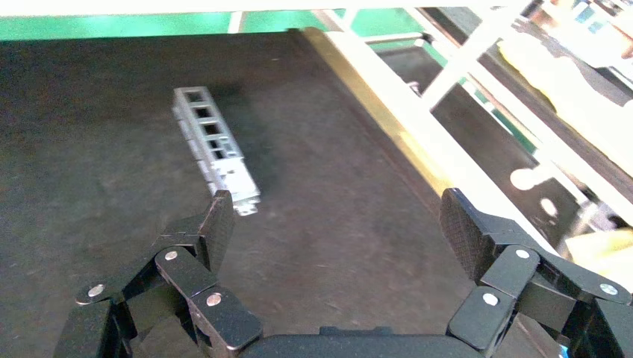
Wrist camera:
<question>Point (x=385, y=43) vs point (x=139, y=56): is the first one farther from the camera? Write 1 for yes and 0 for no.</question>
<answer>1</answer>
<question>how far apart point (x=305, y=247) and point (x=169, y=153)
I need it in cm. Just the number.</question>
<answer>14.8</answer>
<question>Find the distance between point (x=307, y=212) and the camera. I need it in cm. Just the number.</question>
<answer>31.0</answer>
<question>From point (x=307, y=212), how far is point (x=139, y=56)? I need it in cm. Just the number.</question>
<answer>23.8</answer>
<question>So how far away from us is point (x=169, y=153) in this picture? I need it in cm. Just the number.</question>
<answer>28.8</answer>
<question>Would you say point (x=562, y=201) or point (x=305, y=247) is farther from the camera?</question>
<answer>point (x=562, y=201)</answer>
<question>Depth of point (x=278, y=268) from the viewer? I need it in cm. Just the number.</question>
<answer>27.2</answer>
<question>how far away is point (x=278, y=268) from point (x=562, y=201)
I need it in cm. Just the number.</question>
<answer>151.4</answer>
